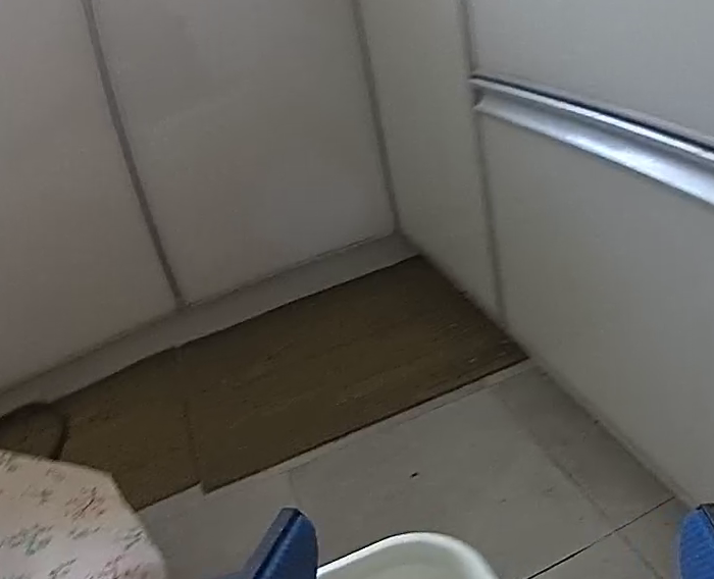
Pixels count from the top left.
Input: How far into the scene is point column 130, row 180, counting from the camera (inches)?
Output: Approx. 36.7 in
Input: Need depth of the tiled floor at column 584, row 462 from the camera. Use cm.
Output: Approx. 65.8 cm
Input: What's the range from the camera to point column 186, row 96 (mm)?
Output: Approx. 908 mm
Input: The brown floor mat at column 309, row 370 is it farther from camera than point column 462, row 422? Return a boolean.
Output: True
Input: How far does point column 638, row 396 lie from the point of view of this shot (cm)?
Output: Approx. 51.3 cm
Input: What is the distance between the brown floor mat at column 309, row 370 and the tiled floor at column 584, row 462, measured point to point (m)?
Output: Approx. 0.443 m
